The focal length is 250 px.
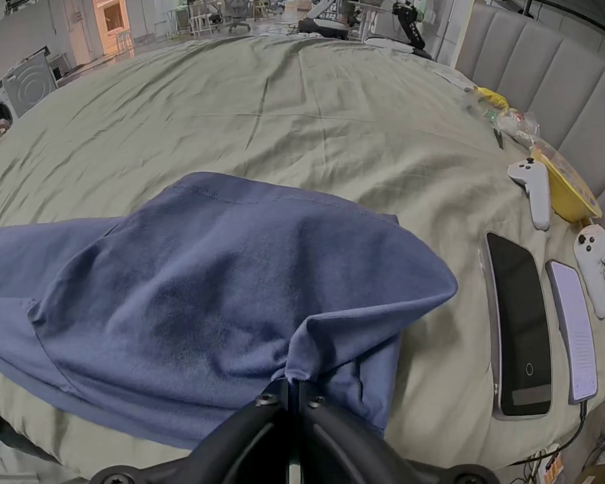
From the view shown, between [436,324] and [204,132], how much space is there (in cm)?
29.6

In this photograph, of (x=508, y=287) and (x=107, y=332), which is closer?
(x=107, y=332)

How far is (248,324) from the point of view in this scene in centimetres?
12.3

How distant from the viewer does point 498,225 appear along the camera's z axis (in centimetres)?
21.6

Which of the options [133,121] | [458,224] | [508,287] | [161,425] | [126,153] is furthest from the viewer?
[133,121]

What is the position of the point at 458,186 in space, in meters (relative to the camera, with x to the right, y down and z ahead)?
(0.174, -0.068, 0.243)

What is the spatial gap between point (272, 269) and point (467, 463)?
0.587 ft

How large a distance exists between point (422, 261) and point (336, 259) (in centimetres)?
5.1

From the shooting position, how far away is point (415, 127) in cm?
31.3

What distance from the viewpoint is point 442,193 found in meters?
0.23

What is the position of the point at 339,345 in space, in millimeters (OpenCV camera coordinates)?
(19, 52, 118)

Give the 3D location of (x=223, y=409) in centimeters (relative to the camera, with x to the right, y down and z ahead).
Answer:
(-4.1, 8.6, 10.4)

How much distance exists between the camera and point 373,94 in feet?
1.21

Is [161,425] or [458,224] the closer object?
[161,425]

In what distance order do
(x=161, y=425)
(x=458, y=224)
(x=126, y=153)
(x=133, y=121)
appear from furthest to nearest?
(x=133, y=121)
(x=126, y=153)
(x=458, y=224)
(x=161, y=425)

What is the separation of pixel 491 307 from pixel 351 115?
27.7cm

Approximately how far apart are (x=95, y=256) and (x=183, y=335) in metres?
0.10

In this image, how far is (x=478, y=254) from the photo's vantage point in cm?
18.8

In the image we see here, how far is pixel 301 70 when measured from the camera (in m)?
0.42

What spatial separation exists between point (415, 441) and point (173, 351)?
148mm

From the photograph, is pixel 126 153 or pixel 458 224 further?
pixel 126 153

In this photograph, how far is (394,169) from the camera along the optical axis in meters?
0.24

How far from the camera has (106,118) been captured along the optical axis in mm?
303
